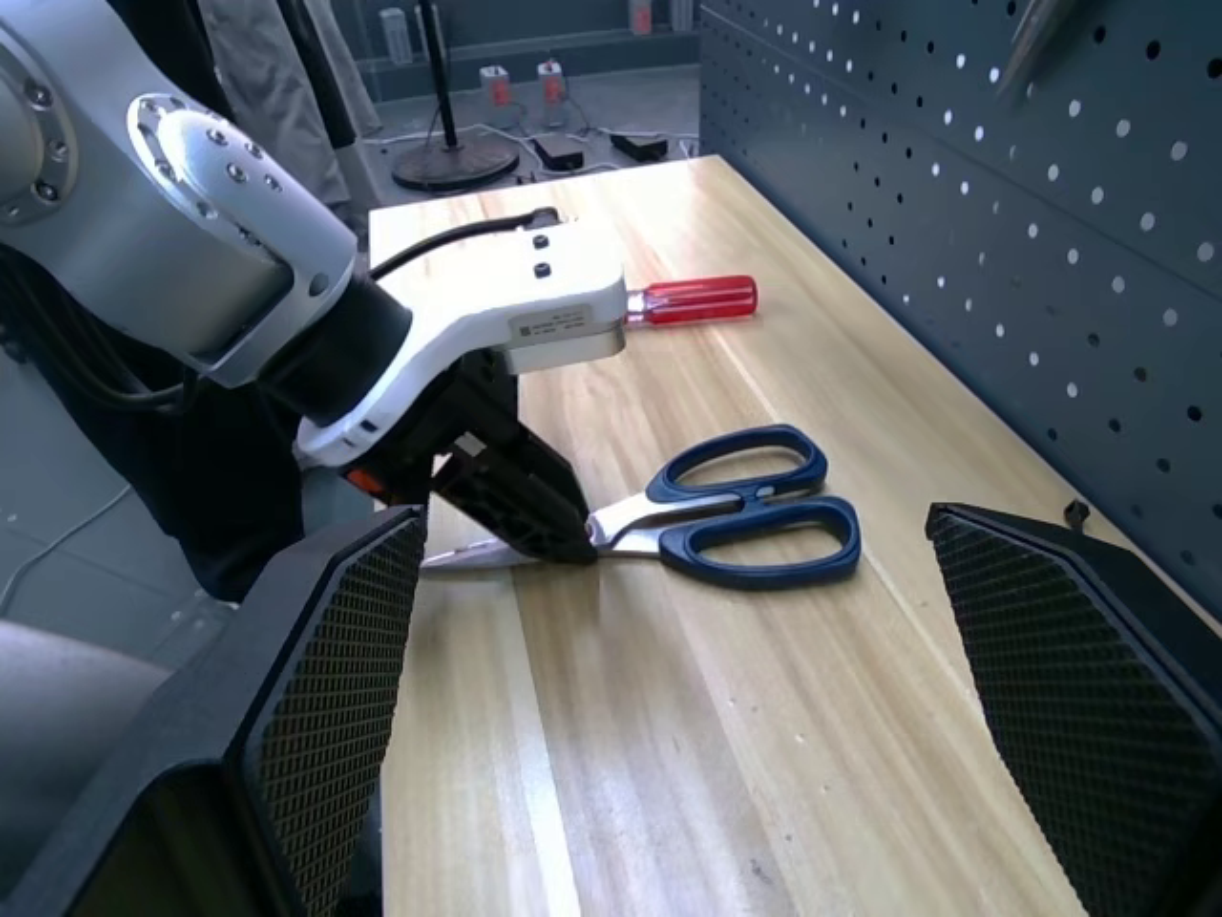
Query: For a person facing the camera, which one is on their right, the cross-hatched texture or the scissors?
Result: The scissors.
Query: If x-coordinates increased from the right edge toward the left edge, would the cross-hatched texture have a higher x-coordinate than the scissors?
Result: No.
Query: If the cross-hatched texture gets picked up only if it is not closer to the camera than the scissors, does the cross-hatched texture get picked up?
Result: No.
